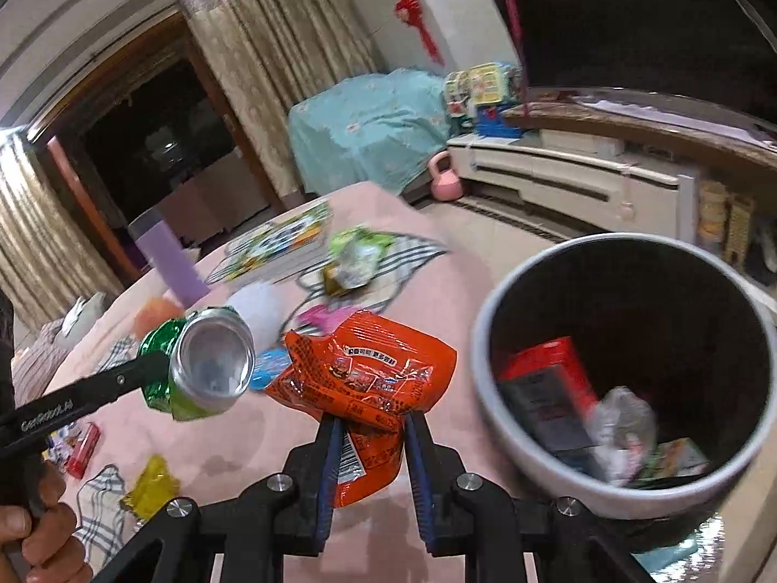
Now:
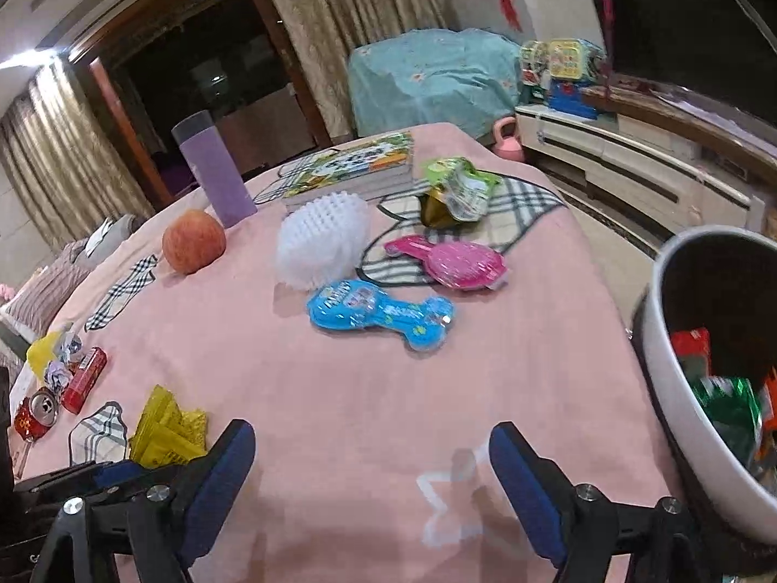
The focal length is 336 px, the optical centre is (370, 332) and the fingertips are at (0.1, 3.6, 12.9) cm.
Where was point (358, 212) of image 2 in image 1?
[271, 297]
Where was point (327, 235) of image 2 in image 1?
[248, 320]
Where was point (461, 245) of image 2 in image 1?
[350, 311]
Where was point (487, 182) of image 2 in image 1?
[380, 245]
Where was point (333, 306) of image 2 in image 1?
[258, 374]
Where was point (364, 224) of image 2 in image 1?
[276, 306]
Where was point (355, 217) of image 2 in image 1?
[269, 302]
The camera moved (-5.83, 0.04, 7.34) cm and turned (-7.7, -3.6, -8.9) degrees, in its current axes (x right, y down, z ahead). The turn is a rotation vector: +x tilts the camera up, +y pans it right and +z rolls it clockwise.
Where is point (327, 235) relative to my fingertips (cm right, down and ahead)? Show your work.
Match in image 1: (248, 320)
Lens distortion: too large to triangulate
Depth by eye ≈ 23.2 cm
Right of the camera ≈ -3.0 cm
Down from the camera ≈ -7.0 cm
From the fingertips = (right, down, depth) − fingertips = (-3.0, -7.0, 23.2) − (0.1, 3.6, 12.9) = (-3.1, -10.6, 10.3) cm
Between the fingers? no
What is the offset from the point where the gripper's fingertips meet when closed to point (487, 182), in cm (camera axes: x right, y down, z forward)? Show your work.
Match in image 1: (380, 245)
Lens distortion: too large to triangulate
Depth by eye ≈ 28.3 cm
Right of the camera ≈ 11.2 cm
Down from the camera ≈ -14.3 cm
From the fingertips = (right, down, depth) − fingertips = (11.2, -14.3, 28.3) − (0.1, 3.6, 12.9) = (11.1, -17.9, 15.4) cm
Between the fingers? no
